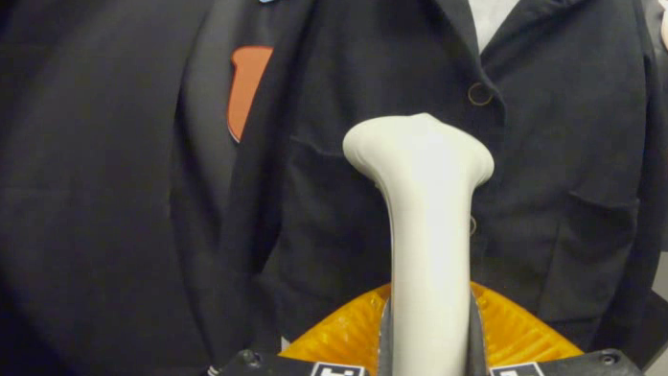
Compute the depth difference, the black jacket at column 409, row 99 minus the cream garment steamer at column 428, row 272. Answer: Just about 13.0 centimeters.
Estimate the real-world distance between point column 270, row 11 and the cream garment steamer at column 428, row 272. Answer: It's about 85.8 centimeters.
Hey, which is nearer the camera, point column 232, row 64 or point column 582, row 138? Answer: Going with point column 582, row 138.
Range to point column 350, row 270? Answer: Roughly 25.7 centimeters from the viewpoint.
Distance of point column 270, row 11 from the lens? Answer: That's 70.4 centimeters.
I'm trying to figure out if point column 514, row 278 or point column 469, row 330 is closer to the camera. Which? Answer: Point column 469, row 330 is closer.
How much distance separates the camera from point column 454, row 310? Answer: Approximately 10.2 centimeters.
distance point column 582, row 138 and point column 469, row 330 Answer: My estimate is 22.2 centimeters.
